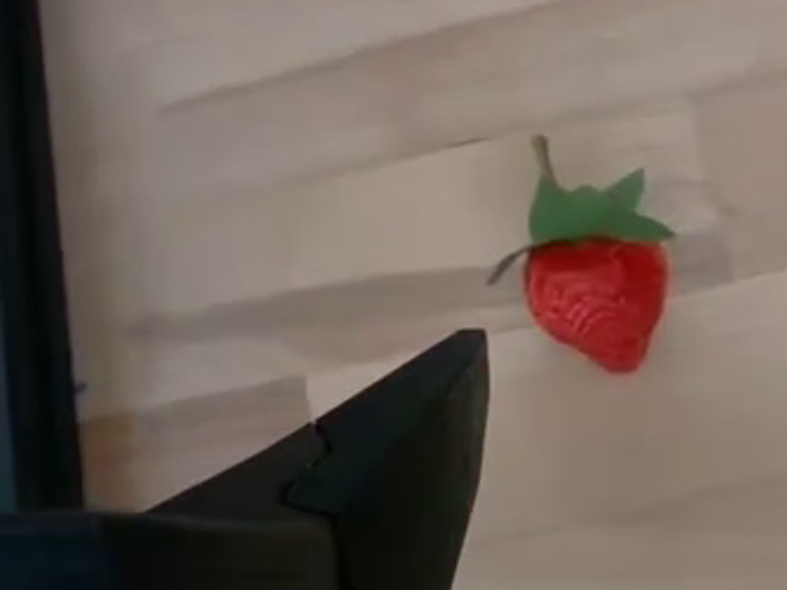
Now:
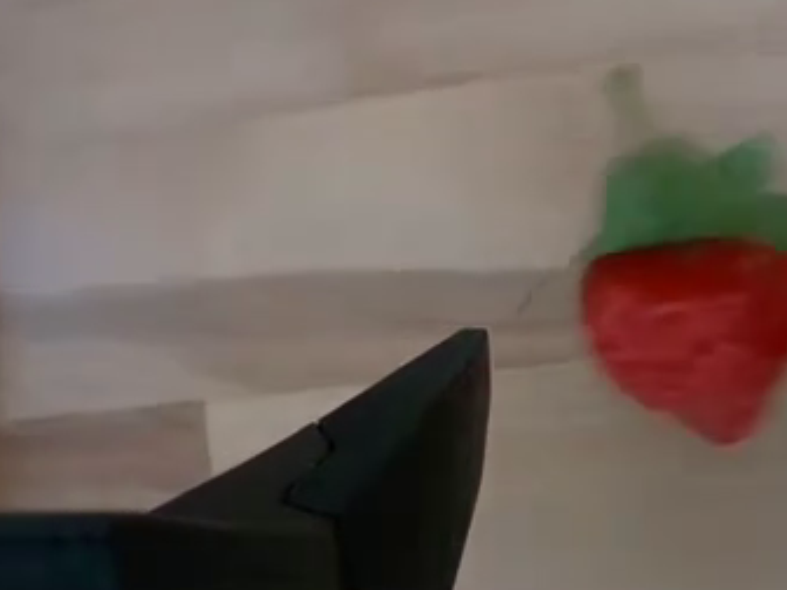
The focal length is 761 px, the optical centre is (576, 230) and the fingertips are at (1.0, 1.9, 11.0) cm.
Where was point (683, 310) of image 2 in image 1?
[585, 285]
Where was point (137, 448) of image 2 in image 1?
[254, 415]
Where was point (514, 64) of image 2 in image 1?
[502, 130]
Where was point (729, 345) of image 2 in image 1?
[618, 307]
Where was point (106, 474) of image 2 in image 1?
[231, 437]
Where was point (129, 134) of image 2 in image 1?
[242, 192]
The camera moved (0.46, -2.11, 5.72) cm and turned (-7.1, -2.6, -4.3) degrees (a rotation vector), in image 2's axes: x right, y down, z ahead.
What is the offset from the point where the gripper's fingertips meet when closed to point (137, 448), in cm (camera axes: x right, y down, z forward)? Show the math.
Same point in image 1: (254, 415)
Lens distortion: small
With the camera's turn undone = (254, 415) rotated by (7.1, 2.6, 4.3) degrees = (291, 293)
Parallax in y = 293 - 448 = -155 px
Pixels from centre = 293 - 230 = 63 px
Depth = (focal length * move down - pixels from centre * move ahead) / parallax = (761 * (-2.11) - 63 * 5.72) / (-155) = (-1605.71 - 360.36) / (-155) = -1966.07 / (-155) = 12.7 cm
Right of the camera = (x - centre x) * depth / focal length = (137 - 576) * 12.7 / 761 = -7.3 cm
Down from the camera = (y - centre y) * depth / focal length = (448 - 230) * 12.7 / 761 = 3.6 cm
Offset = (right, down, depth) - fingertips = (-7.3, 3.6, 12.7) - (1.0, 1.9, 11.0) = (-8.3, 1.7, 1.7) cm
Would closing now pinch that exact spot? no
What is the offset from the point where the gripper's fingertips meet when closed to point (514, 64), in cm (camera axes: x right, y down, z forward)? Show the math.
Same point in image 1: (502, 130)
Lens distortion: small
With the camera's turn undone = (502, 130) rotated by (7.1, 2.6, 4.3) degrees = (547, 28)
Parallax in y = 28 - 64 = -36 px
Pixels from centre = 28 - 230 = -202 px
Depth = (focal length * move down - pixels from centre * move ahead) / parallax = (761 * (-2.11) - (-202) * 5.72) / (-36) = (-1605.71 - (-1155.44)) / (-36) = -450.27 / (-36) = 12.5 cm
Right of the camera = (x - centre x) * depth / focal length = (514 - 576) * 12.5 / 761 = -1.0 cm
Down from the camera = (y - centre y) * depth / focal length = (64 - 230) * 12.5 / 761 = -2.7 cm
Offset = (right, down, depth) - fingertips = (-1.0, -2.7, 12.5) - (1.0, 1.9, 11.0) = (-2.0, -4.6, 1.5) cm
Would closing now pinch that exact spot? no
